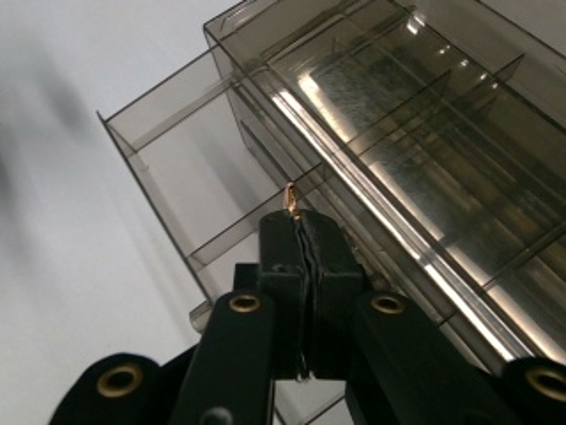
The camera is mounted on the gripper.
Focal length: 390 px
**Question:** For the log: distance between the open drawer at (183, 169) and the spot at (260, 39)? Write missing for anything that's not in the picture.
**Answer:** About 0.116 m, straight-line.

